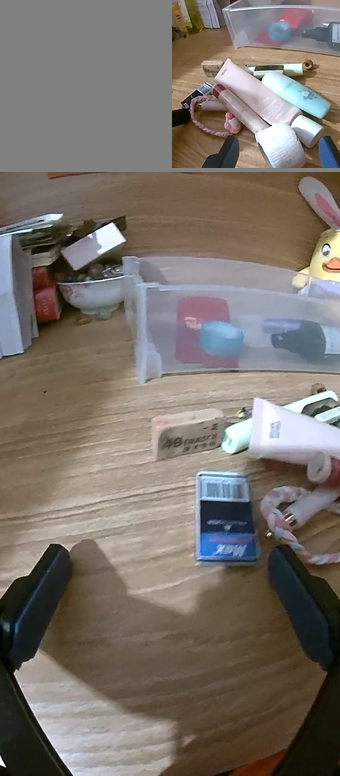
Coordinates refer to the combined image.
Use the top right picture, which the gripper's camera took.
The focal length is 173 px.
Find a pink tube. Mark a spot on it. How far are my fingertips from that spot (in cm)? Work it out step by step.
Where the fingertips would meet: pixel (278, 145), depth ≈ 12.9 cm
Pink tube: pixel (258, 96), depth ≈ 16.7 cm
Forward = object depth - fingertip depth = 16.7 - 12.9 = 3.8 cm
Right of the fingertips ≈ -1.9 cm
Down from the fingertips ≈ -3.8 cm
Total distance = √(forward² + right² + down²) = √(3.8² + (-1.9)² + (-3.8)²) = 5.7 cm
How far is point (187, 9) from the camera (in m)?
0.36
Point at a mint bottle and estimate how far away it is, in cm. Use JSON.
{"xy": [297, 95], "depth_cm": 15.8}
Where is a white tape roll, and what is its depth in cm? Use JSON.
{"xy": [284, 152], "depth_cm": 11.0}
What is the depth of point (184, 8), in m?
0.36
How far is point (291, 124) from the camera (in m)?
0.15
